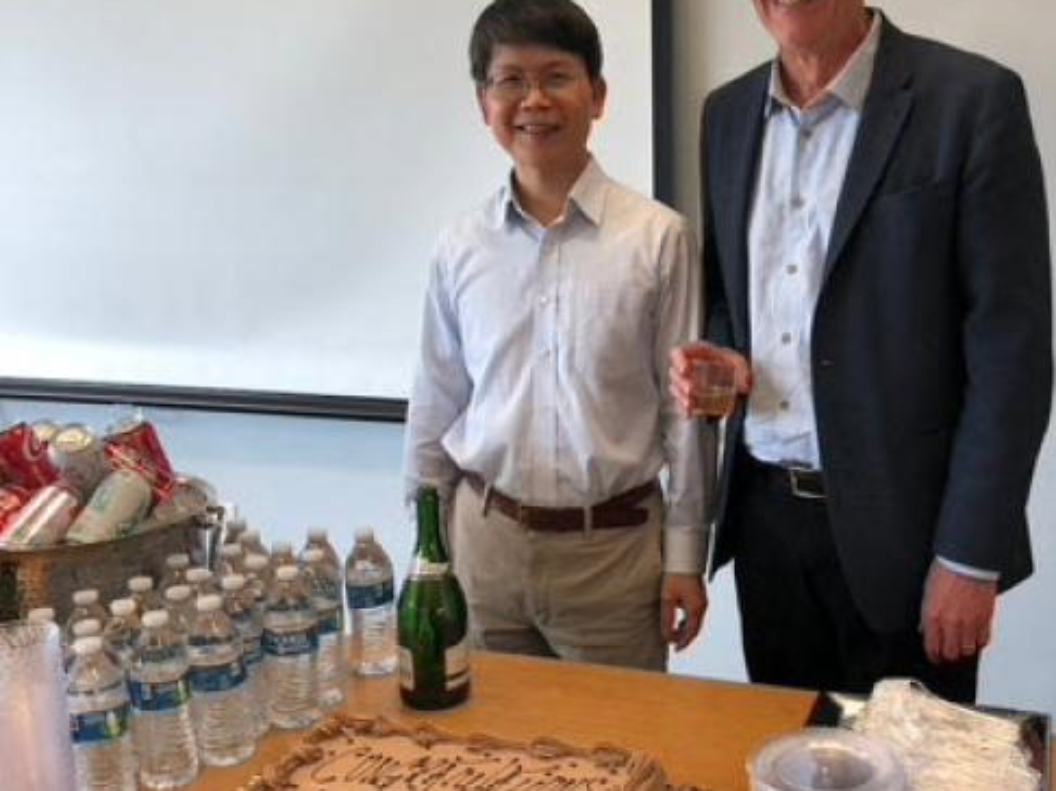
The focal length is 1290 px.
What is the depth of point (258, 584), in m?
1.477
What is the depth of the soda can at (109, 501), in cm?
145.3
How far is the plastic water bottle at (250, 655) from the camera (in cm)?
140.5
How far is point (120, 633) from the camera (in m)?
1.342
